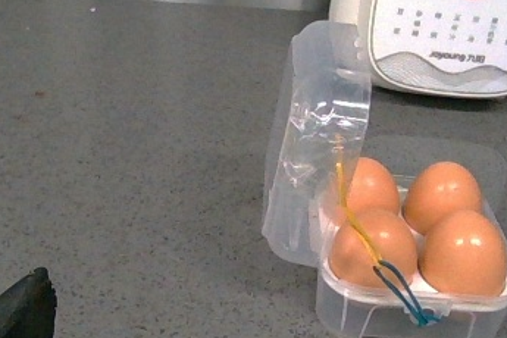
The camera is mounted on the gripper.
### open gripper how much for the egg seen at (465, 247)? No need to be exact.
~4 cm

